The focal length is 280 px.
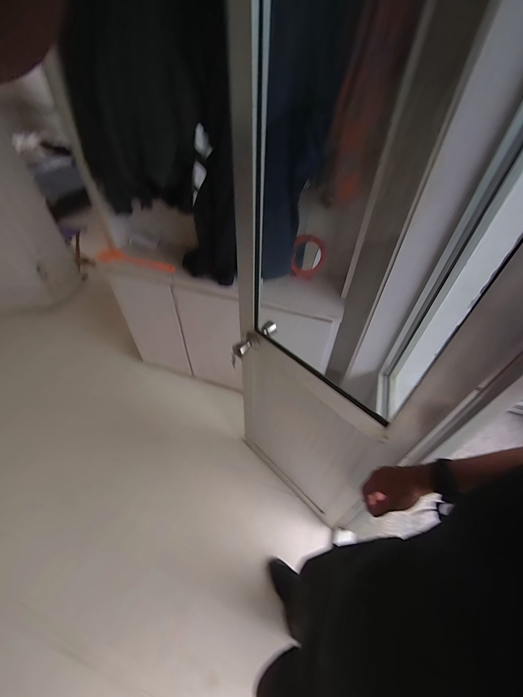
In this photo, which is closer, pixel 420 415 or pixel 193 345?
pixel 420 415

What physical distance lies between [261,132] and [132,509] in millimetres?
1590

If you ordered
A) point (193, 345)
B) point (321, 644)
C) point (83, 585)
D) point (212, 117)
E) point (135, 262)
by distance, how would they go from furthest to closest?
point (193, 345)
point (135, 262)
point (83, 585)
point (212, 117)
point (321, 644)

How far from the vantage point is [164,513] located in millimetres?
1370

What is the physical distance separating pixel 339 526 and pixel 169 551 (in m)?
0.768

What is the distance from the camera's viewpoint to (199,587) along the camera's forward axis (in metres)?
1.156

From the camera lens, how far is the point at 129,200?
1.258 m

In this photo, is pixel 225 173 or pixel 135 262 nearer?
pixel 225 173

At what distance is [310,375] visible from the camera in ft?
2.609

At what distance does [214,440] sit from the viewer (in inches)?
62.69

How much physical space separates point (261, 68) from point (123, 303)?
1303 millimetres

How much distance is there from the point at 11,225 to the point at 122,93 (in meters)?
1.617

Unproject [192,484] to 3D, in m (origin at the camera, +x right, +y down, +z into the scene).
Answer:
(-0.360, 0.710, 1.469)

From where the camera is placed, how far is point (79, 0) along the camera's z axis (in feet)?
2.502

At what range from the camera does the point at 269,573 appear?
46.93 inches

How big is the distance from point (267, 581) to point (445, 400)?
1132 mm

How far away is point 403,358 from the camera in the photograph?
3.903ft

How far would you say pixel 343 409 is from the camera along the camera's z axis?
742 mm

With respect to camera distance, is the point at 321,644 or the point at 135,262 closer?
the point at 321,644

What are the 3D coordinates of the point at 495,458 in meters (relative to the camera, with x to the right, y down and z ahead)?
(0.375, 0.176, 0.450)

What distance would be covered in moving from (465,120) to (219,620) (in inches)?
70.73

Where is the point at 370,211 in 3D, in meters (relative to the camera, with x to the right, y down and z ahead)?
(0.376, -0.474, 0.974)

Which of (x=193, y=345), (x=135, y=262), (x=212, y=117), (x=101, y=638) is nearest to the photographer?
(x=212, y=117)
